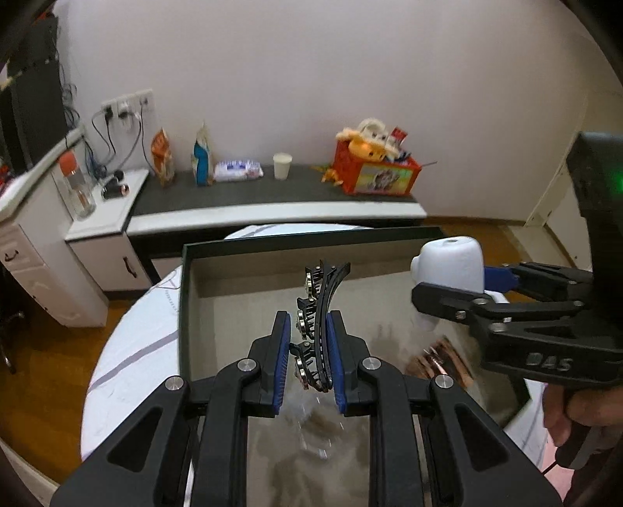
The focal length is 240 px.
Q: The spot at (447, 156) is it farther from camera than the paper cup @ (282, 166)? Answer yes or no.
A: Yes.
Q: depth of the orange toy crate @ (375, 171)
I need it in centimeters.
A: Maybe 86 centimeters.
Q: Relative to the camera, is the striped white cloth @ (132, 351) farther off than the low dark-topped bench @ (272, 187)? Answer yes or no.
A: No.
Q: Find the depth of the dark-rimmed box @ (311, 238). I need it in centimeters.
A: Depth: 22 centimeters.
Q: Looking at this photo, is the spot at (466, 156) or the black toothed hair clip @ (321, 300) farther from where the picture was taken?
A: The spot at (466, 156) is the farther one.
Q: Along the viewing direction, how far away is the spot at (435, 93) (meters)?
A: About 0.83 meters from the camera.
